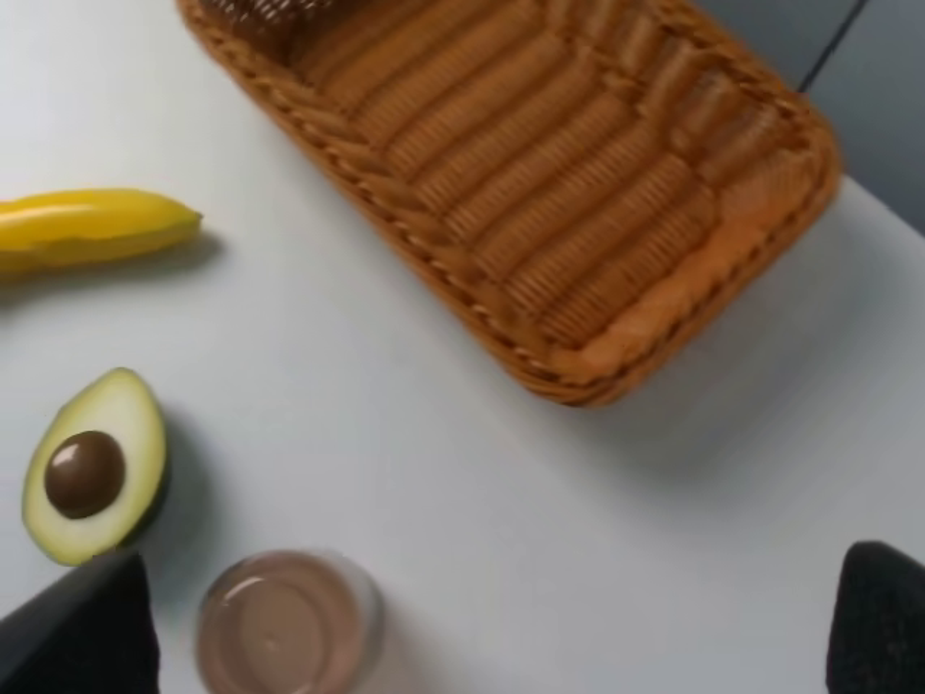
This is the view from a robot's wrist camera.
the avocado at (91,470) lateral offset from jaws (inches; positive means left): 6
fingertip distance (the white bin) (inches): no white bin in this image
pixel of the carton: carton not visible
